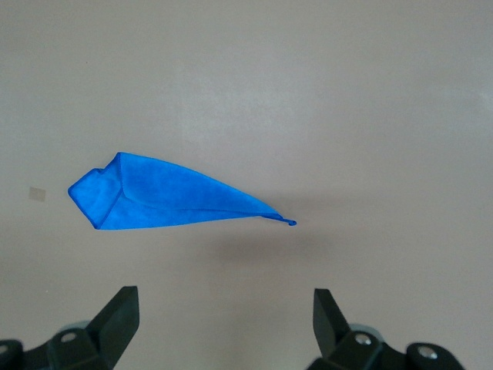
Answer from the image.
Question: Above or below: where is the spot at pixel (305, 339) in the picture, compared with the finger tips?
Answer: below

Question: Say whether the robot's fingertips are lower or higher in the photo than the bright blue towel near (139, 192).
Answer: lower

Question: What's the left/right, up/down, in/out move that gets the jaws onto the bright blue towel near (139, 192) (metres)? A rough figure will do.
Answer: left by 0.18m, then up by 0.00m, then forward by 0.39m

